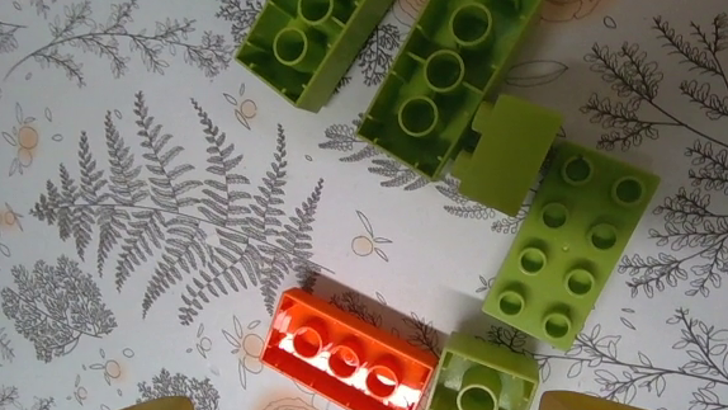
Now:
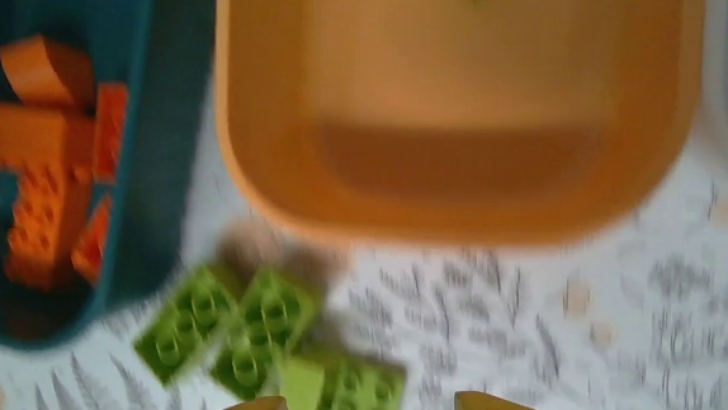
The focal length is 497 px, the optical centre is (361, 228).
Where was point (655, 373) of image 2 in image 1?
out of view
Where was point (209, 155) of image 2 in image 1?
out of view
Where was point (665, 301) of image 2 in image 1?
out of view
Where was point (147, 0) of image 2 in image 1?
out of view
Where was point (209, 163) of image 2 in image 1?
out of view
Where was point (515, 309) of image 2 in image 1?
out of view
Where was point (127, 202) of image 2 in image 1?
out of view
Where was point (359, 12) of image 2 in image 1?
out of view
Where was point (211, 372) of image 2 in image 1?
[363, 120]
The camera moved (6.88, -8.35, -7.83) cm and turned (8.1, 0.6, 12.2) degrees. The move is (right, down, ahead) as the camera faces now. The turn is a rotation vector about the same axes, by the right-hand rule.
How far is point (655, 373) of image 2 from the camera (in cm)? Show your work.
Same point in image 1: out of view, so can't triangulate
Depth ~ 20.8 cm
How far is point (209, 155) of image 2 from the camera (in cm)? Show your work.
Same point in image 1: out of view, so can't triangulate
Depth ~ 26.8 cm
